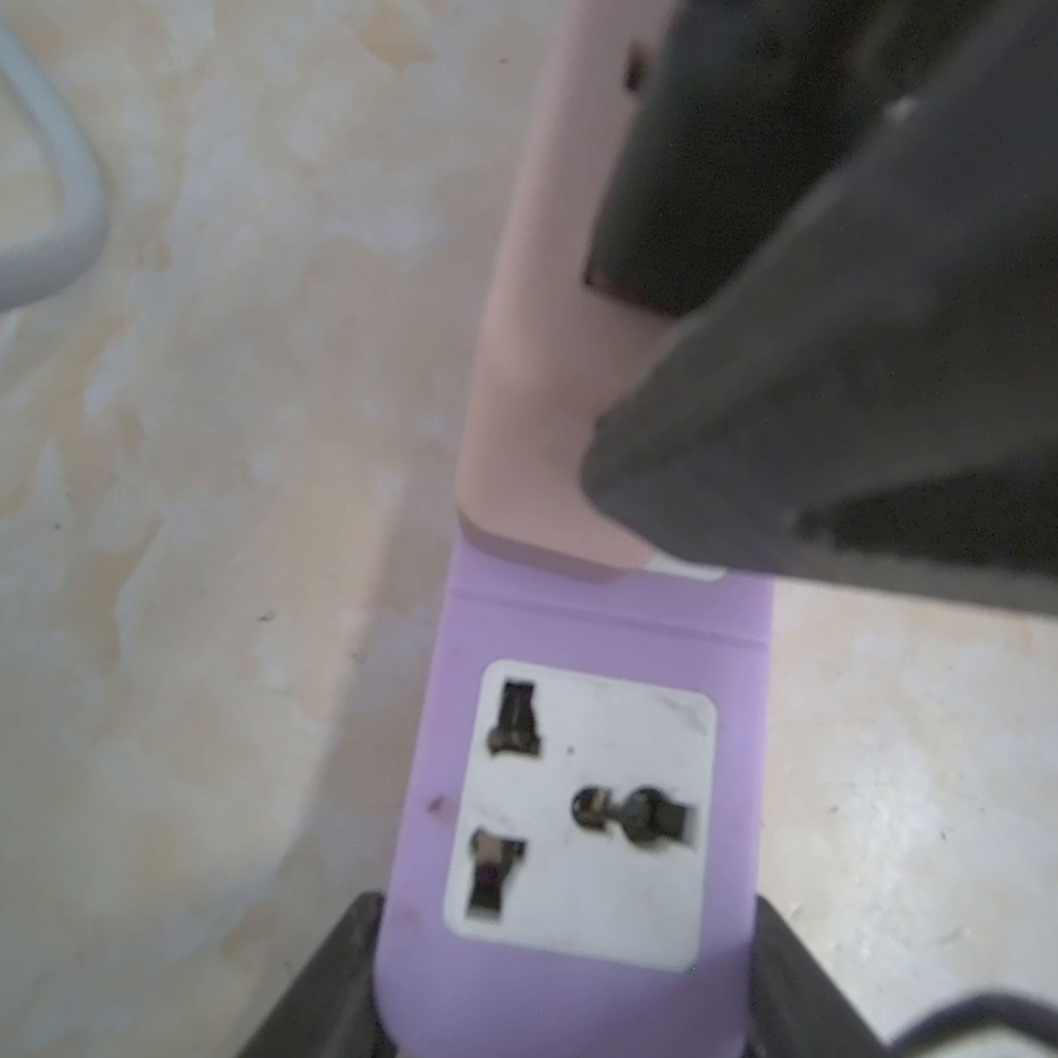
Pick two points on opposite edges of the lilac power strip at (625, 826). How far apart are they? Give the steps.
Physical size ≈ 4.4 cm
Opposite edges: (406, 799), (757, 843)
Size in pixels = sqrt((757 - 406)^2 + (843 - 799)^2) = 354 px
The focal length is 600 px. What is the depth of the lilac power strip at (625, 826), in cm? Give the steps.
Depth = focal length * physical size / size in pixels = 600 * 4.4 / 354 = 7.5 cm
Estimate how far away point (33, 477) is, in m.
0.11
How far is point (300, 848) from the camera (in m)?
0.10
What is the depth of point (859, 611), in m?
0.11
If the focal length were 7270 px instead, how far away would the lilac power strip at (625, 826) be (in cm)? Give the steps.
Depth = focal length * physical size / size in pixels = 7270 * 4.4 / 354 = 90.4 cm
